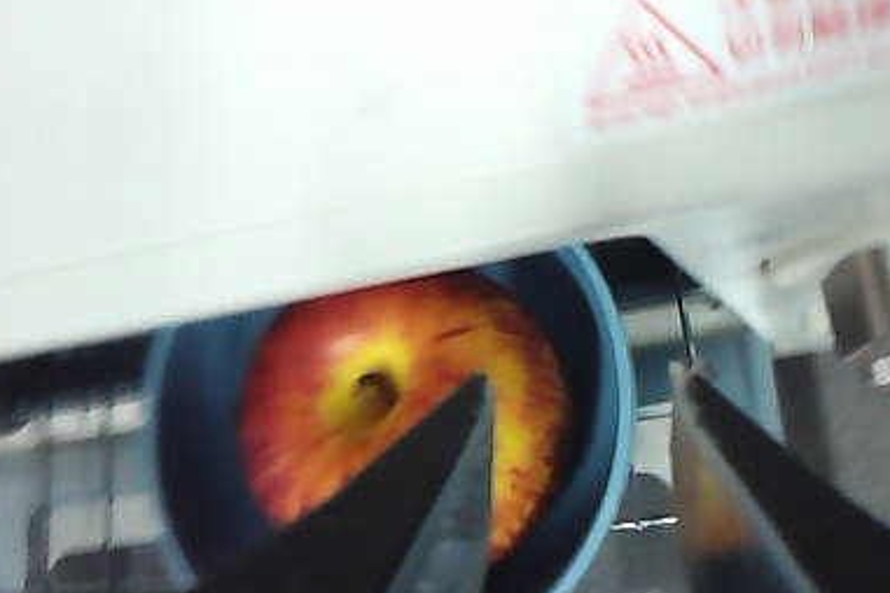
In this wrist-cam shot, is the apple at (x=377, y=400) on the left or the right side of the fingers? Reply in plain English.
Easy: left.
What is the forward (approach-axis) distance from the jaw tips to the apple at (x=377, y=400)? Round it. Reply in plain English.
3 inches or so.
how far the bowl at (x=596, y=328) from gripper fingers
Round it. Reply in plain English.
Around 4 inches to the bowl at (x=596, y=328).
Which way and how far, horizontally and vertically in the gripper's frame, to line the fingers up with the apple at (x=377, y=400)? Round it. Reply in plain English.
It's 2 inches left and 2 inches down.
